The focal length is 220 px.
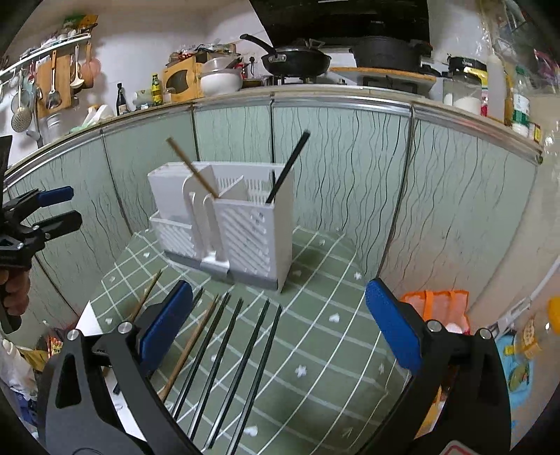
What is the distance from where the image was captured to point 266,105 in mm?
651

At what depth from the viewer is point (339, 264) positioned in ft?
1.26

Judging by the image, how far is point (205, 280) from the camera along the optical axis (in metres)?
0.35

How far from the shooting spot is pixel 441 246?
511mm

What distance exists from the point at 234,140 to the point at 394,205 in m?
0.63

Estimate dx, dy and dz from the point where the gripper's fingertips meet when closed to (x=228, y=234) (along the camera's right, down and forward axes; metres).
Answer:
(-0.069, -0.022, 0.156)

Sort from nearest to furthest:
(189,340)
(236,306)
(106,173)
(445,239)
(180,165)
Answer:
(189,340), (236,306), (180,165), (445,239), (106,173)

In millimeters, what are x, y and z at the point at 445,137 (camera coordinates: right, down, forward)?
(420, -216, 385)

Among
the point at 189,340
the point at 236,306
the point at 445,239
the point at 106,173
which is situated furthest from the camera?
the point at 106,173

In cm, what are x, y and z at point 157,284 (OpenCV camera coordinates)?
(-22.2, 11.2, 34.0)

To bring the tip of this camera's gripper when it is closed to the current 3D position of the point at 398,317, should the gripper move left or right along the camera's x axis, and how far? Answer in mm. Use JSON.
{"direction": "right", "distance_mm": 50}

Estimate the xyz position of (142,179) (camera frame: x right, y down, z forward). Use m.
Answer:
(-0.570, -0.188, 0.761)

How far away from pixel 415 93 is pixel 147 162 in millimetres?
1118

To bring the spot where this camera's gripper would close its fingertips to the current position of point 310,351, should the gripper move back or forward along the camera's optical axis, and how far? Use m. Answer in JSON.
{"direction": "forward", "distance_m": 0.115}

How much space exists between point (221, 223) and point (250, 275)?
0.10 m

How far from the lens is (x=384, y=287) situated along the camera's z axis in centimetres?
9.8

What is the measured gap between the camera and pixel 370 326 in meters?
0.27

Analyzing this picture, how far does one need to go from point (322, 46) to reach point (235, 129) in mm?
731

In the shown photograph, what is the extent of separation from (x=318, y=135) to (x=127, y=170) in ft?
2.40

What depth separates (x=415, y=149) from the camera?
45.0 centimetres

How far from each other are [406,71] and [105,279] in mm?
1064

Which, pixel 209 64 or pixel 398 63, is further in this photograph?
pixel 209 64

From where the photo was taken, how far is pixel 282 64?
712mm

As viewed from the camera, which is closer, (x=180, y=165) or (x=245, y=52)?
(x=180, y=165)

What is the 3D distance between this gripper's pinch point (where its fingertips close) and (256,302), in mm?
209

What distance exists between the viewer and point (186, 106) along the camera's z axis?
81.5cm

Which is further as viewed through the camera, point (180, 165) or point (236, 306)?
point (180, 165)
